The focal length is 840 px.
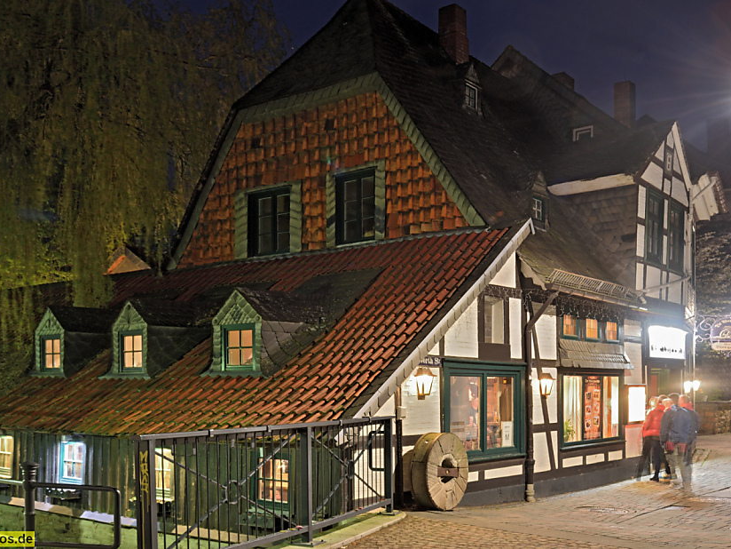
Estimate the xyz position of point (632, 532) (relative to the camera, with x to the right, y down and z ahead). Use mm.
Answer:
(3285, 3176, 10278)

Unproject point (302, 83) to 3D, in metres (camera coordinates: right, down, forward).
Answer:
(-1.28, -3.84, 17.04)

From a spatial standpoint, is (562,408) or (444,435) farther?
(562,408)

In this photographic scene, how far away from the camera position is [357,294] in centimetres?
1363

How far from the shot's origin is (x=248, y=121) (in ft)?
57.9

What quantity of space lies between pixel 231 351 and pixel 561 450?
6.22 m

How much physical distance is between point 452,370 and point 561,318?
3.59 meters

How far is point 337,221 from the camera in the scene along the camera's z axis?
15.9m

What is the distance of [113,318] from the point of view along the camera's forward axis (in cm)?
1706

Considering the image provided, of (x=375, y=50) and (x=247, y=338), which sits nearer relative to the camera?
(x=247, y=338)

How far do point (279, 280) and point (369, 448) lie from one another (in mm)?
5558

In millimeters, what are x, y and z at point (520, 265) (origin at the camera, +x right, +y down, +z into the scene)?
(2598, -156, 14049)

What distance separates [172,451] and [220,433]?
470 millimetres

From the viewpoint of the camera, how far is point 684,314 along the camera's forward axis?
20549 millimetres

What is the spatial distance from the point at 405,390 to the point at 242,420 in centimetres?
232

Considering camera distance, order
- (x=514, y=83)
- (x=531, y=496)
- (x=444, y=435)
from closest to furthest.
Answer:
1. (x=444, y=435)
2. (x=531, y=496)
3. (x=514, y=83)

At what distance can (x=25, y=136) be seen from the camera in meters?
15.6

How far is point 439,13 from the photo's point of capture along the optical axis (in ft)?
66.4

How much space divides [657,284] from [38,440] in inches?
522

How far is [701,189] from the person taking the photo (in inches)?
836

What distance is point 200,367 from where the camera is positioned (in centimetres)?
1408

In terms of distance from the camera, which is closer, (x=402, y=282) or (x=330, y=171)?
(x=402, y=282)

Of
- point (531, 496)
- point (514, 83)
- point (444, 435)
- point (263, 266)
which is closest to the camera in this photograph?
point (444, 435)
